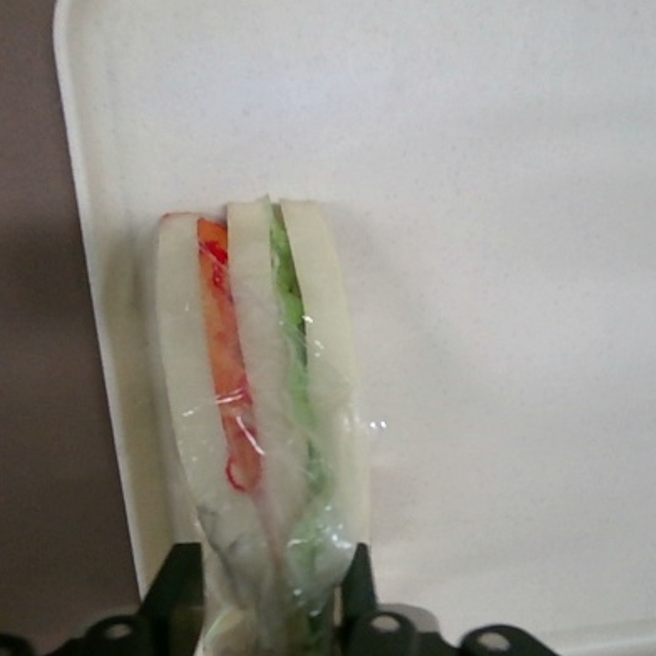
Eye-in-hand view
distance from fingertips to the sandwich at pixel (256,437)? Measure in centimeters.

approx 4.4 cm

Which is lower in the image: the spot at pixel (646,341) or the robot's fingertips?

the robot's fingertips

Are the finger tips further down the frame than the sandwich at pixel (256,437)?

yes

